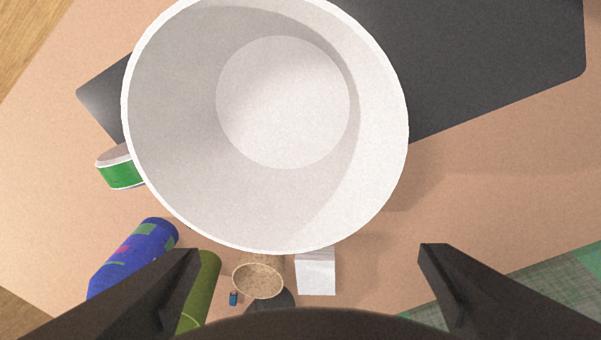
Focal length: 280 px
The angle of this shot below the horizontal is 61°.
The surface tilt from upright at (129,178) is 78°.
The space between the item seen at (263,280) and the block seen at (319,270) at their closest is 1.6 cm.
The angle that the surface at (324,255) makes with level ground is 90°.
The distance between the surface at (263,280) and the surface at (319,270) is 9.7 cm.
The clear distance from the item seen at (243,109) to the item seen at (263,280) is 10.7 cm.
